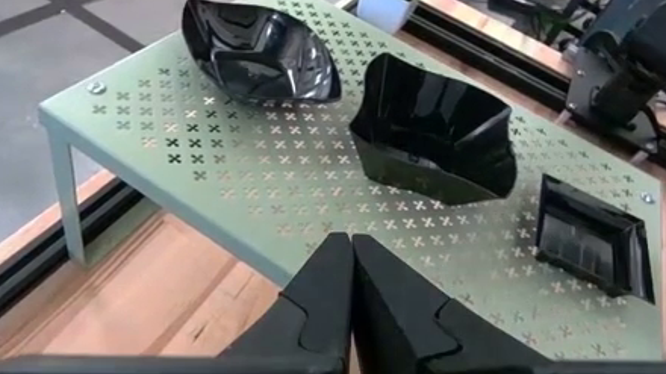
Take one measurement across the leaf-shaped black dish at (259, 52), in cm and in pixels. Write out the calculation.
Real span ≈ 8.3 cm
Edges: (188, 46), (333, 63)
Span in pixels = sqrt((333 - 188)^2 + (63 - 46)^2) = 146 px
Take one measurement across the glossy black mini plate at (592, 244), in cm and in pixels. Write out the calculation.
Real span ≈ 5.8 cm
Edges: (539, 215), (649, 269)
Span in pixels = sqrt((649 - 539)^2 + (269 - 215)^2) = 123 px
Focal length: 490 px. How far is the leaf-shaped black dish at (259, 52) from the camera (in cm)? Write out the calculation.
Distance = focal length * real span / span in pixels = 490 * 8.3 / 146 = 27.9 cm
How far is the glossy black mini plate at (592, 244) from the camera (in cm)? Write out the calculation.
Distance = focal length * real span / span in pixels = 490 * 5.8 / 123 = 23.1 cm
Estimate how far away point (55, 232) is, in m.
0.348
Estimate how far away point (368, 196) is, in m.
0.258
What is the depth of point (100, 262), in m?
0.360
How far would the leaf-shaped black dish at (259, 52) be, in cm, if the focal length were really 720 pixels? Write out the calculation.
Distance = focal length * real span / span in pixels = 720 * 8.3 / 146 = 40.9 cm
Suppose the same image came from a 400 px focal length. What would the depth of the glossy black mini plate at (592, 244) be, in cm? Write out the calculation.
Distance = focal length * real span / span in pixels = 400 * 5.8 / 123 = 18.9 cm
